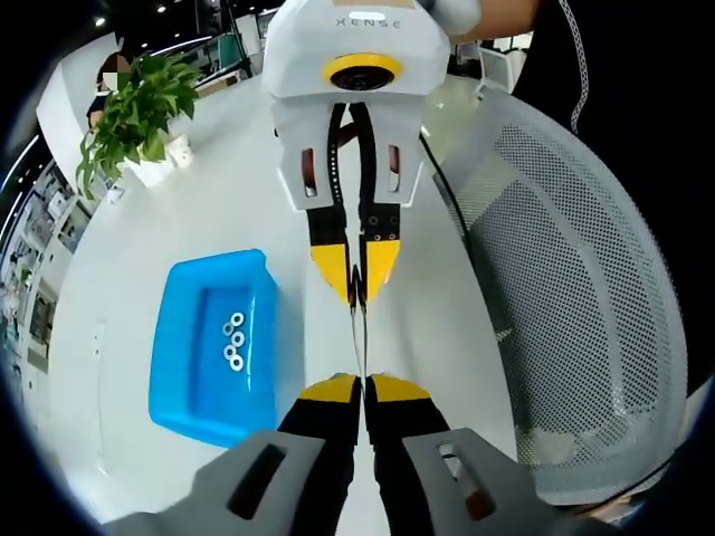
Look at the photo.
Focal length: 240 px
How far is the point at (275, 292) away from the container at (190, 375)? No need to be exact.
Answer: 13 cm.
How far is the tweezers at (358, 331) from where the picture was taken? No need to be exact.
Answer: 21 cm.
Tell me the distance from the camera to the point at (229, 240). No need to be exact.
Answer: 27 cm.
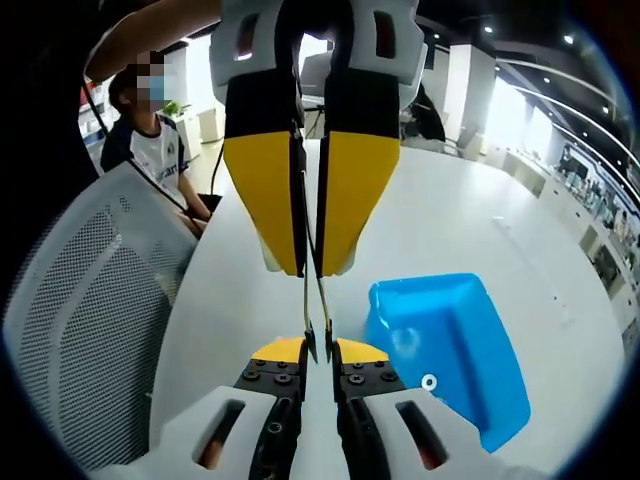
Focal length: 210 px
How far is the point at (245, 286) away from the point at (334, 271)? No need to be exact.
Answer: 18 cm.
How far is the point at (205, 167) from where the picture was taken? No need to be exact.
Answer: 232 cm.
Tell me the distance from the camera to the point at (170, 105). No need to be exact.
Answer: 207 cm.
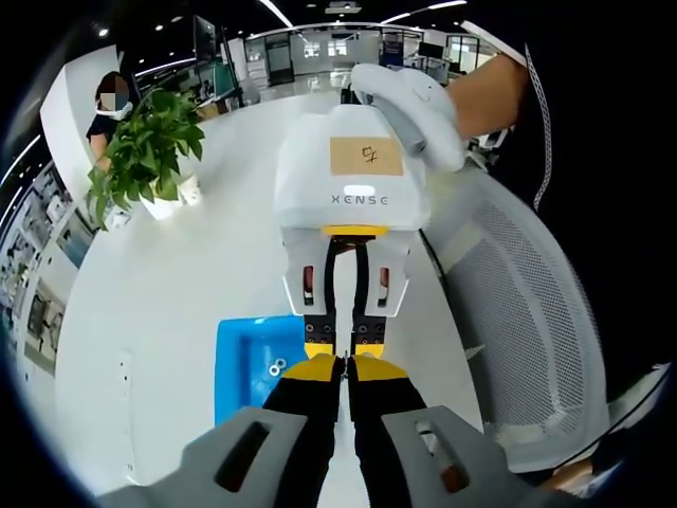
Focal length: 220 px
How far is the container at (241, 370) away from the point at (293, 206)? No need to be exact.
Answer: 28 cm.
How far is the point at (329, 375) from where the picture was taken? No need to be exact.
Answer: 9 cm.
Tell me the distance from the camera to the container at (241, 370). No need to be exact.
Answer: 25 cm.
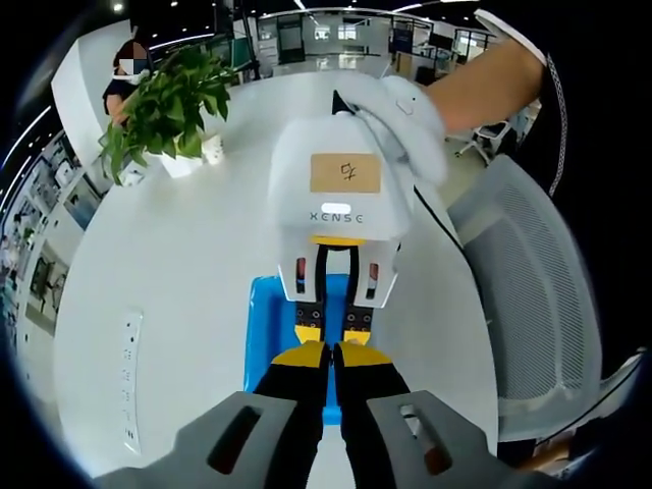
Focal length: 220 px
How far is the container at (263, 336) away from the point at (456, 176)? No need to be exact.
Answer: 186 cm.
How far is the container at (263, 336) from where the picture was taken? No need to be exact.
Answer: 24 cm.
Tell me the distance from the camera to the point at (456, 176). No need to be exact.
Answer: 153 cm.
